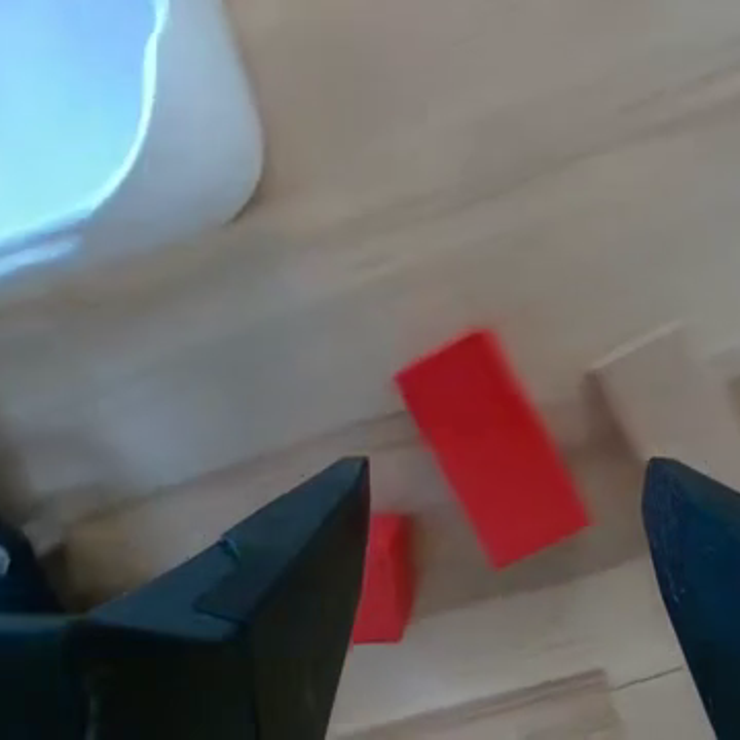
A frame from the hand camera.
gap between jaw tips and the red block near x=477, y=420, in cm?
7
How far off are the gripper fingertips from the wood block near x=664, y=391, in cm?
11
